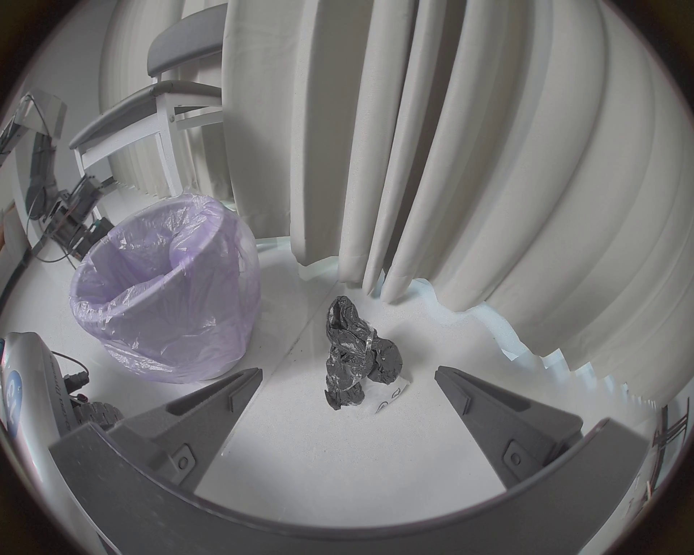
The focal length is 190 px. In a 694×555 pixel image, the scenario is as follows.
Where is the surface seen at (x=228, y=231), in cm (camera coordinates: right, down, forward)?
(-13.9, -5.6, 19.6)

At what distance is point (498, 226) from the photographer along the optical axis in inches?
10.12

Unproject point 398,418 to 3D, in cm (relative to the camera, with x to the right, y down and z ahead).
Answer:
(8.7, 23.5, 26.4)

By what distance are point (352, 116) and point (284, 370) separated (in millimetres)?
466

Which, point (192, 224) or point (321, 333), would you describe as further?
point (321, 333)

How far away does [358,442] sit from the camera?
234 mm

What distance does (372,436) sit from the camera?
24.2 centimetres

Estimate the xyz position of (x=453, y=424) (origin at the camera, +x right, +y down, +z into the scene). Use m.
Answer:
(0.190, 0.261, 0.253)

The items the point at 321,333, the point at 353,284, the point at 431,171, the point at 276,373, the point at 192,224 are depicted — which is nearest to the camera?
the point at 192,224

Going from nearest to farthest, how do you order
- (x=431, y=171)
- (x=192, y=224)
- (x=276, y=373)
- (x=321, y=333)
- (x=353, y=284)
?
(x=192, y=224)
(x=431, y=171)
(x=276, y=373)
(x=321, y=333)
(x=353, y=284)

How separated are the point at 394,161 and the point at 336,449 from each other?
1.399 ft

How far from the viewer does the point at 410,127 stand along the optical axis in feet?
0.62

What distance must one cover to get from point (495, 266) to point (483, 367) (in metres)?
0.22

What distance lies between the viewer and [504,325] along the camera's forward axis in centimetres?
39.0

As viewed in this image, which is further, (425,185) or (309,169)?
(309,169)

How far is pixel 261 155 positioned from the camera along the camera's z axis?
36.1 centimetres

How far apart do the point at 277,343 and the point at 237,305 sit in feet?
0.56

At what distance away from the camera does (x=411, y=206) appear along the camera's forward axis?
28.4 centimetres

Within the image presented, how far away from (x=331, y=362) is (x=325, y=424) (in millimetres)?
124

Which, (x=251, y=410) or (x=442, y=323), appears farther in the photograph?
(x=442, y=323)

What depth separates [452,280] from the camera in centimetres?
37.5

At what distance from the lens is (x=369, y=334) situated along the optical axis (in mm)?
195

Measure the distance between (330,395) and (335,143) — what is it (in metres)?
0.40
